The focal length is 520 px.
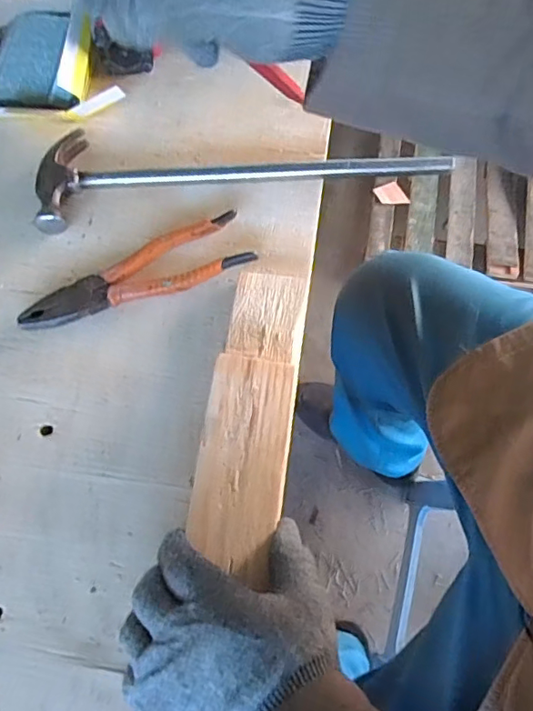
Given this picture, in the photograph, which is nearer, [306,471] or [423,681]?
[423,681]

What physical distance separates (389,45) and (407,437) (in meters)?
0.60

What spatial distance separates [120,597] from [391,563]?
0.67m

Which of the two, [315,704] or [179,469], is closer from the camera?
[315,704]

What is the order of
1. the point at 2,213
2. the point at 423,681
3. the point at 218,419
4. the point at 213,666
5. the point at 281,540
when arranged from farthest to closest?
1. the point at 2,213
2. the point at 423,681
3. the point at 218,419
4. the point at 281,540
5. the point at 213,666

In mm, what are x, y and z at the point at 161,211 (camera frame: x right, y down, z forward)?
(-94, -128, 467)

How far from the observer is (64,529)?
37.7 centimetres

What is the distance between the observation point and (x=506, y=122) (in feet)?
0.90

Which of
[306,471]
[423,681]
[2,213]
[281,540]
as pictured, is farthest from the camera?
[306,471]

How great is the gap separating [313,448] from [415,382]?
47.9cm

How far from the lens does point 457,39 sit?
247mm

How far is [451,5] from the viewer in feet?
0.78

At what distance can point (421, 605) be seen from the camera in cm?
91.7

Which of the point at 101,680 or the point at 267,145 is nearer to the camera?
the point at 101,680

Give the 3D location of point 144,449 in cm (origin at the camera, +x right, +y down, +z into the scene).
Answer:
(-9.2, 7.1, 39.5)

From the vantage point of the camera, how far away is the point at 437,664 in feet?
1.35

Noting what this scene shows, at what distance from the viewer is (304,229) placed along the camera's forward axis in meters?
0.45

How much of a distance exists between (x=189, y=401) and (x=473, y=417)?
25.5 centimetres

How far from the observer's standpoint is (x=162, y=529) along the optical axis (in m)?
0.37

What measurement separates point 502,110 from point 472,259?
0.77 m

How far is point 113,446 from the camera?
1.299 ft

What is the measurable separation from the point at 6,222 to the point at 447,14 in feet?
1.29

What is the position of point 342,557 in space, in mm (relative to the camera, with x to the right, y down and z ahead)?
(132, 353, 914)
